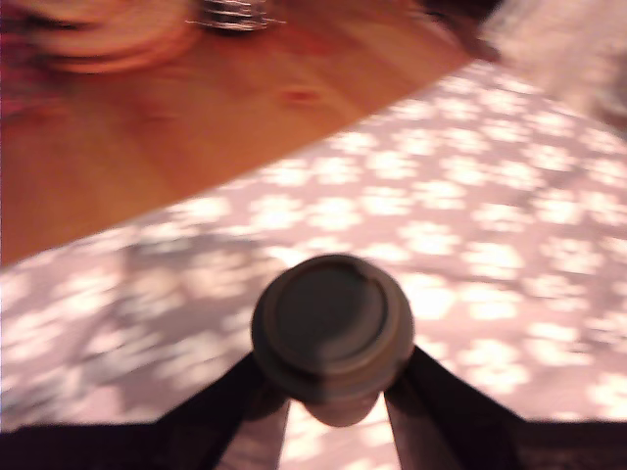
Range to the surface at column 273, row 112? Answer in a sentence.

Along the camera's viewing axis, the surface at column 273, row 112 is 40.3 centimeters out.

Check if the surface at column 509, row 97 is closer to camera than the spot seen at column 469, row 246. Answer yes or no.

no

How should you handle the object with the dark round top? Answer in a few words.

Grip it gently and keep it upright.

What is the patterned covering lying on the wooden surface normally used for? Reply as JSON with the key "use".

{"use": "covering and protecting a surface"}

Between the surface at column 141, row 36 and the surface at column 127, row 261, which is nearer the lens? Answer in a sentence.

The nearer to the camera, of the surface at column 127, row 261 and the surface at column 141, row 36, is the surface at column 127, row 261.

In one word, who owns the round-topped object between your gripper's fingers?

Unknown

